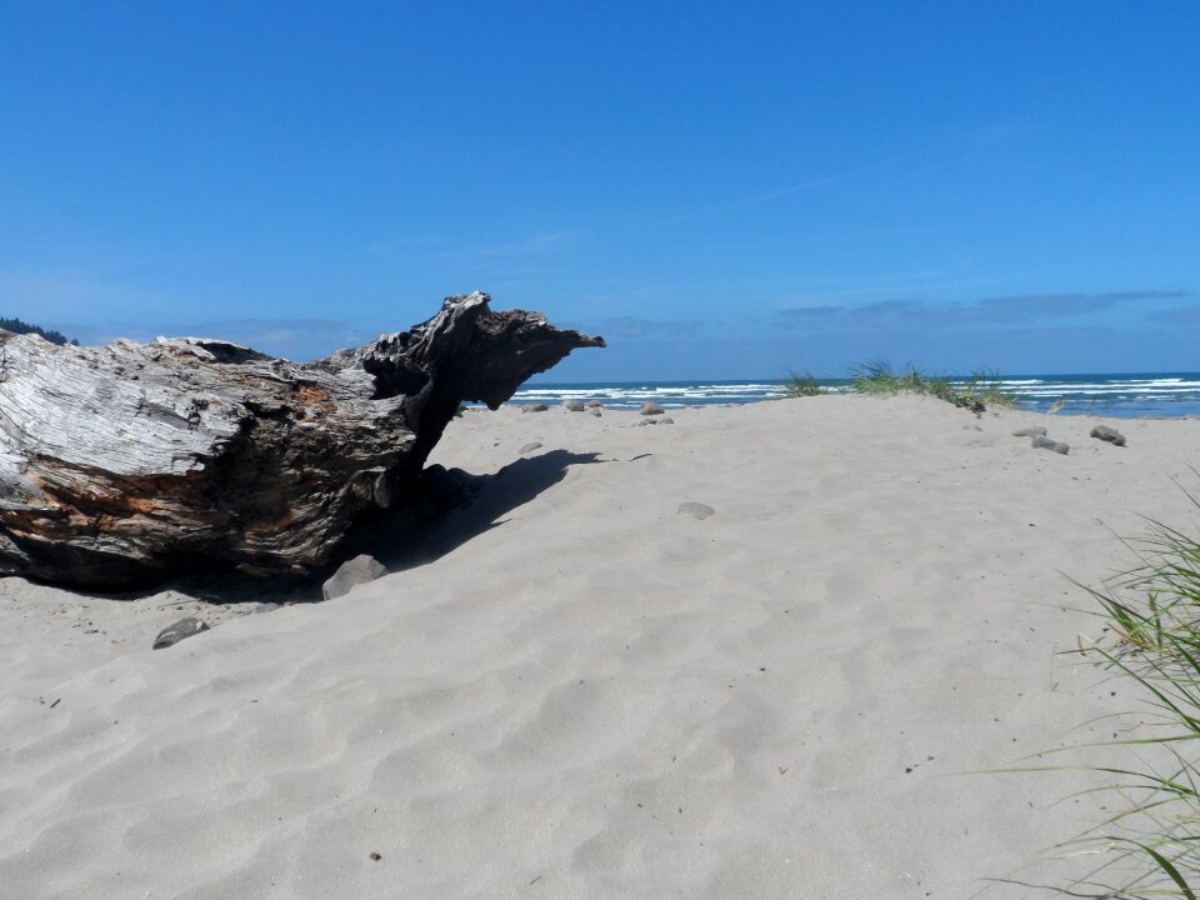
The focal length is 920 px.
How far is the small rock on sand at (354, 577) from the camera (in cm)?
471.1
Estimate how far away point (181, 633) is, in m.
4.164
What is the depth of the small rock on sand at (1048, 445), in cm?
821.1
